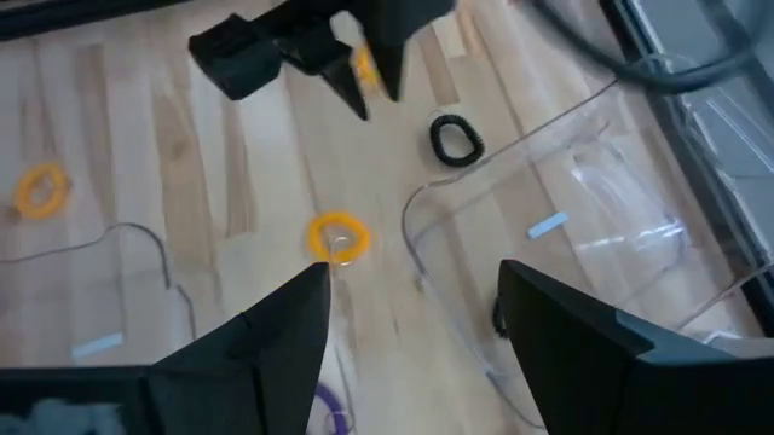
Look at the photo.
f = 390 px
- distance camera the black spring keychain located at (448, 120)
Tell me briefly.
- Close to 15.2 inches.
- I need the width of the black spring keychain located at (448, 120). Tell me briefly.
- About 2.2 inches, judging by the image.
